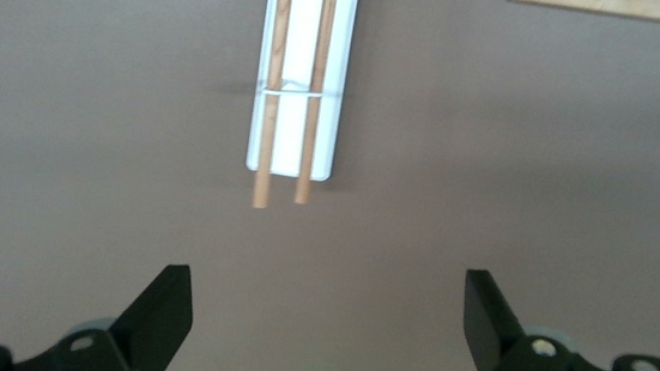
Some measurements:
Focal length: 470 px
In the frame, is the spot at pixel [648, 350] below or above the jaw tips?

below

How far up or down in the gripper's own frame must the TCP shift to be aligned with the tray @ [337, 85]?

up by 0.068m

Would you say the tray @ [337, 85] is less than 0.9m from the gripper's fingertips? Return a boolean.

true

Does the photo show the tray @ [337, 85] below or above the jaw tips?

above

